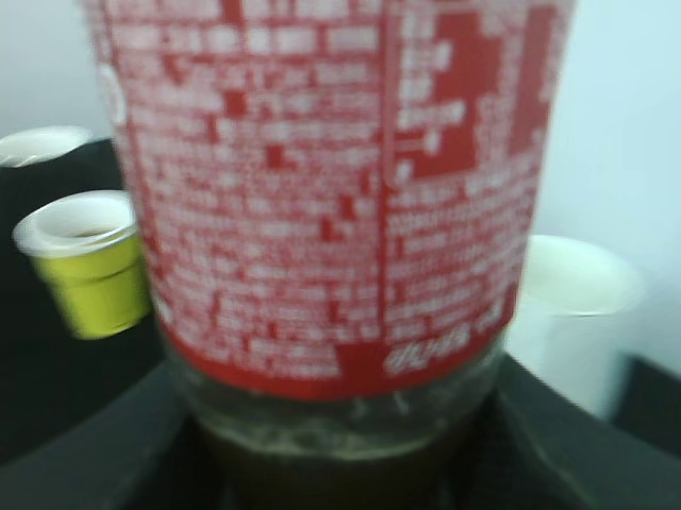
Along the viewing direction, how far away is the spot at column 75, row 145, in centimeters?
63.5 centimeters
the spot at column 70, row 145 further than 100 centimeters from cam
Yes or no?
No
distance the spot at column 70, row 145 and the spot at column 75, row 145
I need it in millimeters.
5 millimeters
